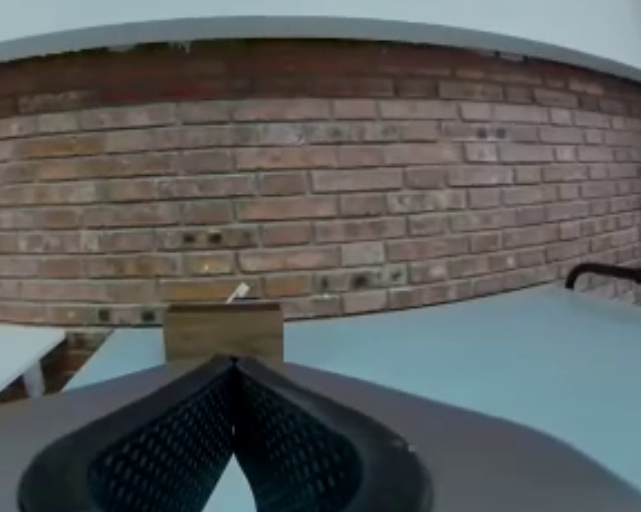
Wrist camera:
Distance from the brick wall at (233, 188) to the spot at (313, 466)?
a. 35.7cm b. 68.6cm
b
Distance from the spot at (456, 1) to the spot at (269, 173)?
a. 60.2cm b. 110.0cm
a
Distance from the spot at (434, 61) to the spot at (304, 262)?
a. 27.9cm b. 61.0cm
b
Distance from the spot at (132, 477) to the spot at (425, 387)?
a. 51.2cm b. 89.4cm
a
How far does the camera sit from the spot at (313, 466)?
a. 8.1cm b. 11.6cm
a
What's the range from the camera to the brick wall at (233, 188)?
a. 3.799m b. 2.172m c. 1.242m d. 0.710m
d
